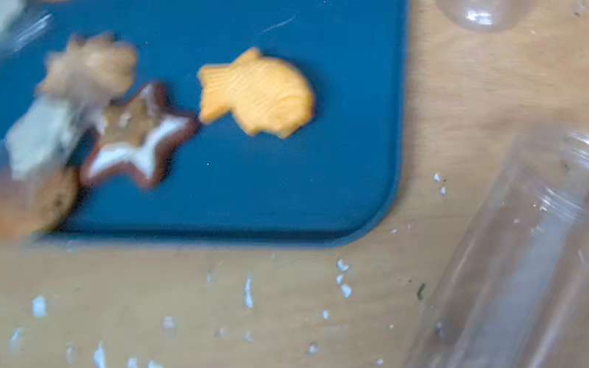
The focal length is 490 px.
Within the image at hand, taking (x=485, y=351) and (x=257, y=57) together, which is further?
(x=257, y=57)

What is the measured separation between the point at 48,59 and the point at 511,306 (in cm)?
26.4

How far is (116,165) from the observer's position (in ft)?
0.877

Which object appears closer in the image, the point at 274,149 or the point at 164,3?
the point at 274,149

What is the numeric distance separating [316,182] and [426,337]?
0.282 feet

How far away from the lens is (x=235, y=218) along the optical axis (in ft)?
0.837

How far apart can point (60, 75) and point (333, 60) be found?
13.3 centimetres

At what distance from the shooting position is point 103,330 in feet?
0.837

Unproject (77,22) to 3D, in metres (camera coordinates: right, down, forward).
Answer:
(-0.111, -0.084, 0.309)

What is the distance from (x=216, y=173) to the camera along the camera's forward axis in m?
0.264

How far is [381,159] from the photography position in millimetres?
249

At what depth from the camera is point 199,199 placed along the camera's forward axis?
262 mm

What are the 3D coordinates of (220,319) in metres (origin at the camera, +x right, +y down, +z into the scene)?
(-0.029, 0.055, 0.245)

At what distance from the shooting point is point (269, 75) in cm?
25.6

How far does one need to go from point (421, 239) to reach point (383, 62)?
0.307 ft

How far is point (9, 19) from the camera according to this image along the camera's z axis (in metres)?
0.314

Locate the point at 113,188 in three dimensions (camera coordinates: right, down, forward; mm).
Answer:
(-80, 0, 273)

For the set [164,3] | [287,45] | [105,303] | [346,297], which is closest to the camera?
[346,297]

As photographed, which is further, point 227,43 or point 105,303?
point 227,43

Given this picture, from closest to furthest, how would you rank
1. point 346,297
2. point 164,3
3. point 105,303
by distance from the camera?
point 346,297, point 105,303, point 164,3

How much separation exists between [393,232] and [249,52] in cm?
11.3

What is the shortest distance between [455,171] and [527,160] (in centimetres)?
3.8

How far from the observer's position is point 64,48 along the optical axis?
305 mm
